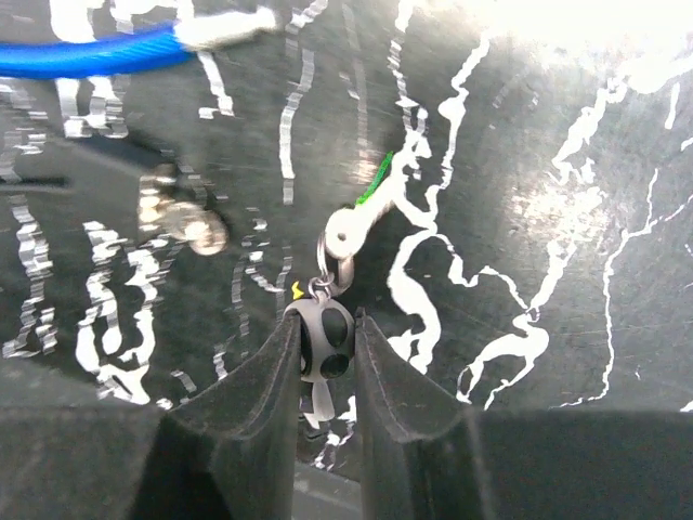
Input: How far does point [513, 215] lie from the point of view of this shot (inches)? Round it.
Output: 6
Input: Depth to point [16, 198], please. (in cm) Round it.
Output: 21
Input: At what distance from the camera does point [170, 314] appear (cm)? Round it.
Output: 21
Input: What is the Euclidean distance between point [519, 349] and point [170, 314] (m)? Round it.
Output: 0.15
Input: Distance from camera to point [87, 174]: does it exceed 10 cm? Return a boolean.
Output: True
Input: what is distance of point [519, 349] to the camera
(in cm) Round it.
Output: 18
